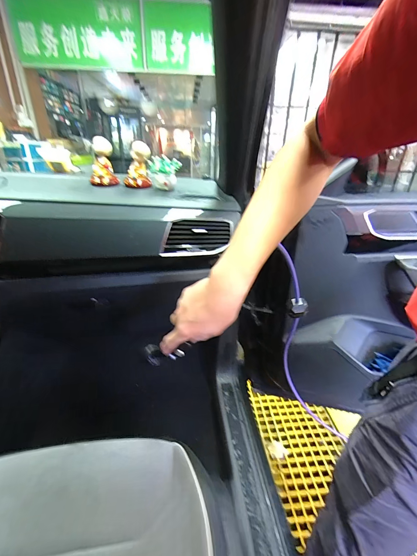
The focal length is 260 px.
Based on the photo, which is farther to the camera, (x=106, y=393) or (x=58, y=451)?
(x=106, y=393)

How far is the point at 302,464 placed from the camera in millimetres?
1130

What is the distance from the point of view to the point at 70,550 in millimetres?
379

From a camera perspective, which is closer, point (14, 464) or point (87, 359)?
point (14, 464)

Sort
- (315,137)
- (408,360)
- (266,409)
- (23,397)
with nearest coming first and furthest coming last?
(315,137)
(408,360)
(23,397)
(266,409)

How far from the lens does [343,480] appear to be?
50.1cm

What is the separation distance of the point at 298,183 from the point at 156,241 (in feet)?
1.100

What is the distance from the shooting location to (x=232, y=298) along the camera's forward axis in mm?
364

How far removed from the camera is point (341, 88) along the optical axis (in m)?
0.254

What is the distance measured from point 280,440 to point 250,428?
500 millimetres

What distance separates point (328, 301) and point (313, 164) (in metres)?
0.533

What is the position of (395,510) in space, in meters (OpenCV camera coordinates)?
(0.305, 0.379, 0.423)

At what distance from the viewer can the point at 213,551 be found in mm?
395

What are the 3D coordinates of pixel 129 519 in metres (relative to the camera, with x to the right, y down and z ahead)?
(-0.125, 0.383, 0.410)

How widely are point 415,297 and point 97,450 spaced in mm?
591

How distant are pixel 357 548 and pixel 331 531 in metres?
0.097

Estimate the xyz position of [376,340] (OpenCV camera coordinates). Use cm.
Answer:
(53.6, 19.9, 82.5)

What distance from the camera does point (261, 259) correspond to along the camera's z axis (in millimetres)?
366

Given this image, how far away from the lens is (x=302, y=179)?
0.352m

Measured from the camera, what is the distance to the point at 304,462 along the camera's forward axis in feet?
3.725

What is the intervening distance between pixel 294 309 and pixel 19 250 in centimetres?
62.2

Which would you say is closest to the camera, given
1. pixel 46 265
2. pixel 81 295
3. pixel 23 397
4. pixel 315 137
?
pixel 315 137

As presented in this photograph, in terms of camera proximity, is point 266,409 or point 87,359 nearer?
point 87,359
